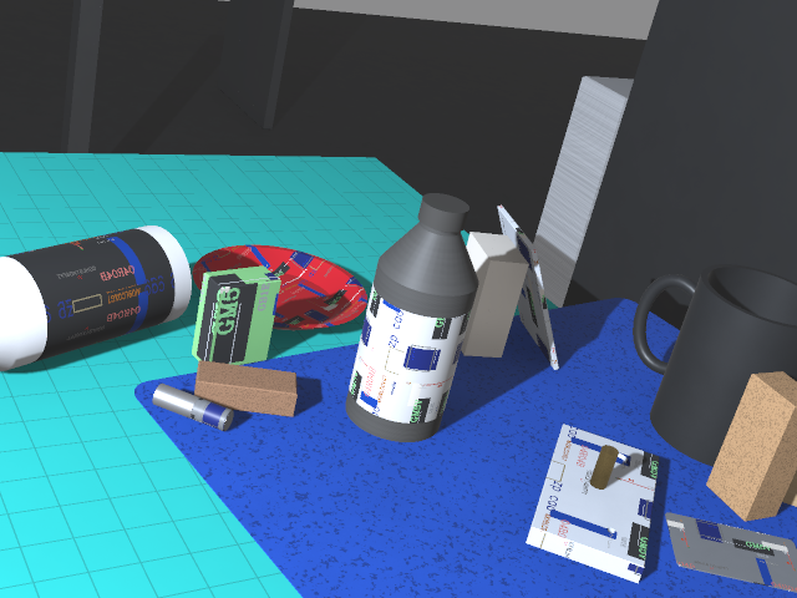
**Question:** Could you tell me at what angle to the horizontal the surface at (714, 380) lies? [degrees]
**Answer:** About 90 degrees

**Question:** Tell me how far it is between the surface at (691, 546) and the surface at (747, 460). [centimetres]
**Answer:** About 7.5 cm

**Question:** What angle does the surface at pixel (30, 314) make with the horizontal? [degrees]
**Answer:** About 63 degrees

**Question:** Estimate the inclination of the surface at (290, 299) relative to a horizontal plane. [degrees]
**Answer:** About 0 degrees

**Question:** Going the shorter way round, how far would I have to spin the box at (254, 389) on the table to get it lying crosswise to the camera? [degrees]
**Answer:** About 6 degrees

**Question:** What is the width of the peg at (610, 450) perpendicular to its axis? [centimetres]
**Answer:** About 1.1 cm

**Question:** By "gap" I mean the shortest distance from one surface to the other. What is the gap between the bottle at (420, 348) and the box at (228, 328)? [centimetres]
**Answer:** About 6.6 cm

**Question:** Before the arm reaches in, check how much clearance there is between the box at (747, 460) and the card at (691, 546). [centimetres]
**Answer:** About 0.9 cm

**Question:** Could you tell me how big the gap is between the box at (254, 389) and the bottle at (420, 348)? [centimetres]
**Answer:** About 3.6 cm

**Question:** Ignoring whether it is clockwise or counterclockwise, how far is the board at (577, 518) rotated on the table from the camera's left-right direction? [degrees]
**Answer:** About 74 degrees

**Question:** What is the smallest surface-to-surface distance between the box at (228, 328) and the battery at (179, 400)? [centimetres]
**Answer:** About 4.7 cm

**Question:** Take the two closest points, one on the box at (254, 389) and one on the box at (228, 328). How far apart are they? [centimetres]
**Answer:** About 1.6 cm

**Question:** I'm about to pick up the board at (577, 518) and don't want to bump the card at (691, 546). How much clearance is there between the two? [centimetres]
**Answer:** About 1.1 cm

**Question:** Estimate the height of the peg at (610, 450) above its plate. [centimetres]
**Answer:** About 2.7 cm

